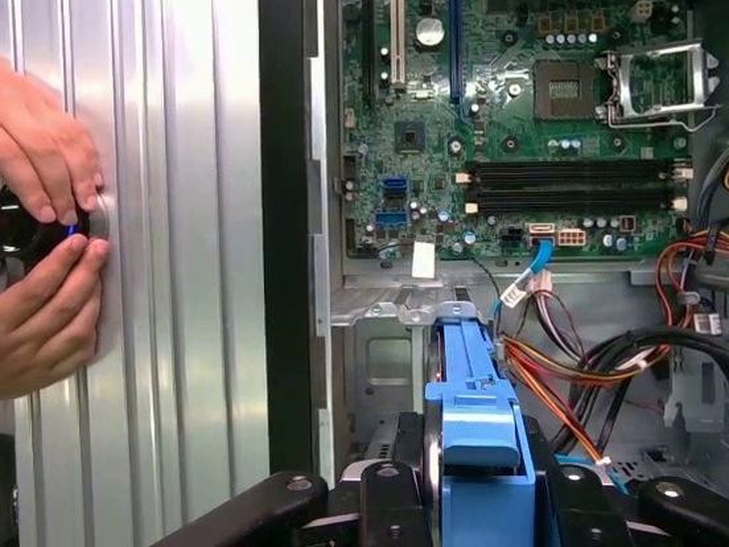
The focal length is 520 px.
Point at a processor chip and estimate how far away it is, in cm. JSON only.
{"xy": [561, 83], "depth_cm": 36.6}
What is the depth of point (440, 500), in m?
0.114
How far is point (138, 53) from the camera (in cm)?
39.6
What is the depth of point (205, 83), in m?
0.394
